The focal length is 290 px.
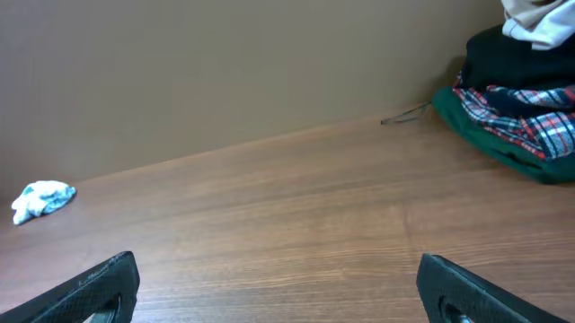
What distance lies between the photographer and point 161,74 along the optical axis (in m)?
0.590

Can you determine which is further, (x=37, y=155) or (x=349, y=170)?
(x=37, y=155)

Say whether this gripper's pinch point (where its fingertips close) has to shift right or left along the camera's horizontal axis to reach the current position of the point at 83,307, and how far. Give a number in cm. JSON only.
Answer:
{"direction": "left", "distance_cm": 4.8}

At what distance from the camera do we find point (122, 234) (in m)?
0.479

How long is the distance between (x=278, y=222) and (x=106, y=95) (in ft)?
1.627

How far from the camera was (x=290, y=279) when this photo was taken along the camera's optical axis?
1.016 feet

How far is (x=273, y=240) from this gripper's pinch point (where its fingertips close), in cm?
28.0

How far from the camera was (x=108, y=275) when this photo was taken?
7.8 centimetres

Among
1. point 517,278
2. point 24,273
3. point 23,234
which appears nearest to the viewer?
point 517,278

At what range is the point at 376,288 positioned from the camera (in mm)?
273

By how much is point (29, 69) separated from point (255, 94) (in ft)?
1.572

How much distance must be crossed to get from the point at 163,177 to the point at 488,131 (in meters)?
0.590

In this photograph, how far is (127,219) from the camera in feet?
1.702

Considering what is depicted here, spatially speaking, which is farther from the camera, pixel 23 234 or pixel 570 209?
pixel 23 234

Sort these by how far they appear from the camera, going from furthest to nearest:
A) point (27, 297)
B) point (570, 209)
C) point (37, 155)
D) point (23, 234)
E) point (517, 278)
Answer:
point (37, 155) → point (23, 234) → point (27, 297) → point (570, 209) → point (517, 278)

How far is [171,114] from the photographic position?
63.6cm

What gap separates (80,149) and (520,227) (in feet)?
2.790

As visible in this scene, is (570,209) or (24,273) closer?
(570,209)

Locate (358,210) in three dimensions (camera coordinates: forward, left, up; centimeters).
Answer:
(37.0, -9.3, -6.3)

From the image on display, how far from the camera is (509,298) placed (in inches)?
2.53

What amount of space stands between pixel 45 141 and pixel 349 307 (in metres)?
0.797

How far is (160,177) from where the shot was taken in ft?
2.063

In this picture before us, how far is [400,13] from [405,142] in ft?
0.736

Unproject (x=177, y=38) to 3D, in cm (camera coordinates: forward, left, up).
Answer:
(54.9, 20.3, 23.2)

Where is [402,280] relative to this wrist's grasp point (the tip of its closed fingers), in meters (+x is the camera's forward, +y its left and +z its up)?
(0.178, -0.110, -0.078)

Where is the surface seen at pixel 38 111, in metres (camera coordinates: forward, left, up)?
(0.658, 0.562, 0.111)

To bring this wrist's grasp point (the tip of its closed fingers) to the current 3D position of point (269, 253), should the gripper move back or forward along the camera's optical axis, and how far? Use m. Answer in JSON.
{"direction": "forward", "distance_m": 0.255}
